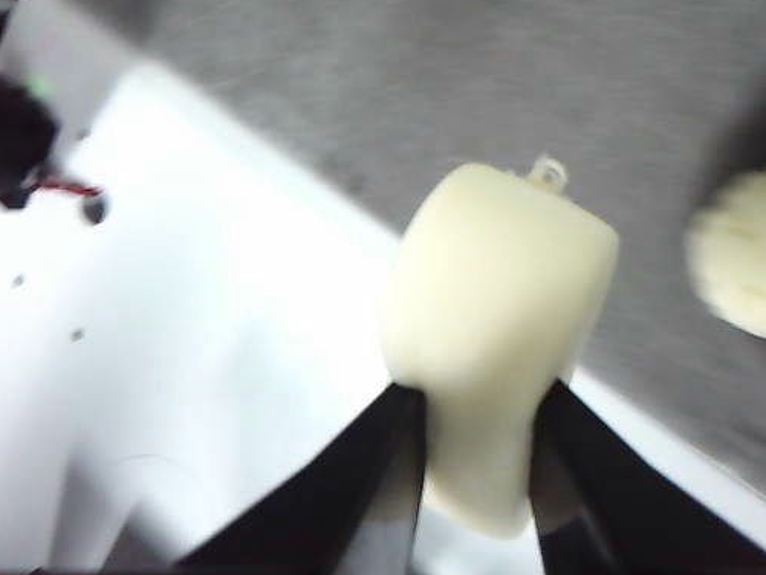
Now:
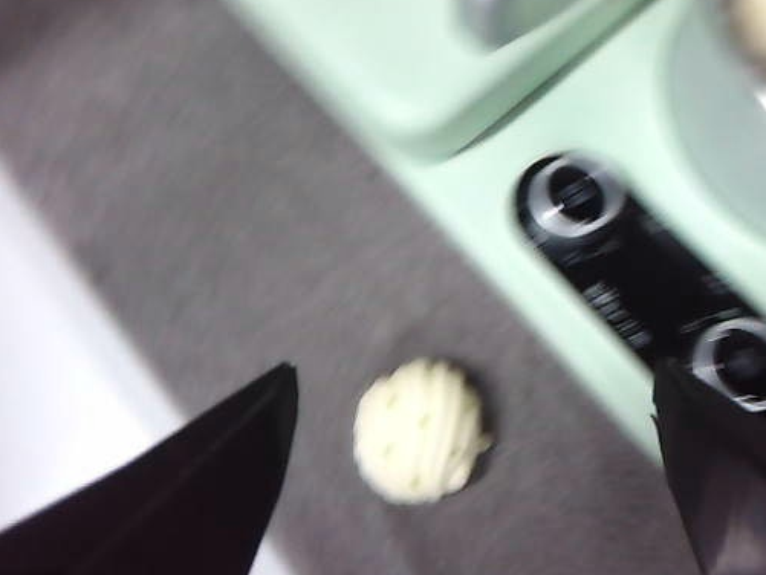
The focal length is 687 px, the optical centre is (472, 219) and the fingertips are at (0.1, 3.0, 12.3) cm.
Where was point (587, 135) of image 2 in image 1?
out of view
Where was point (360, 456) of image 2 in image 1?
[712, 297]
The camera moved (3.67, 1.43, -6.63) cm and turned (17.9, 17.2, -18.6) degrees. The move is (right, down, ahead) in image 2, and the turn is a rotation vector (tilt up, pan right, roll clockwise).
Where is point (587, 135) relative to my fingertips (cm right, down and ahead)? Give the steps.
In image 1: out of view, so can't triangulate
Depth by eye: about 29.1 cm
Right of the camera = (x - centre x) * depth / focal length = (587 - 472) * 29.1 / 687 = 4.9 cm
Down from the camera = (y - centre y) * depth / focal length = (135 - 219) * 29.1 / 687 = -3.6 cm
From the fingertips = (right, down, depth) - fingertips = (4.9, -3.6, 29.1) - (0.1, 3.0, 12.3) = (4.8, -6.6, 16.8) cm
Between the fingers? no
